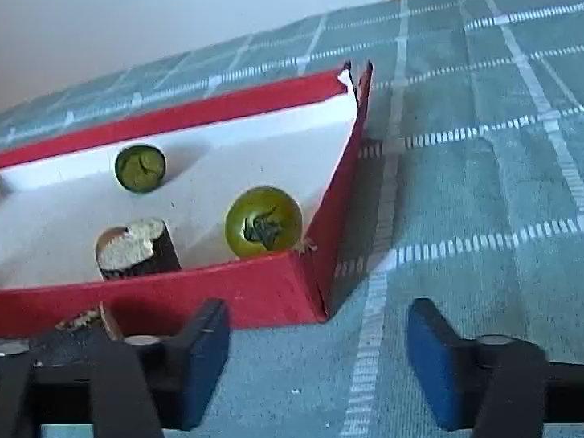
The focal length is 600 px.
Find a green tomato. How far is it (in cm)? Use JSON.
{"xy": [263, 222], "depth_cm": 24.1}
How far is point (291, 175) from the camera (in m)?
0.330
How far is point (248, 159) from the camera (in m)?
0.362
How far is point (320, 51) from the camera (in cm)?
53.9
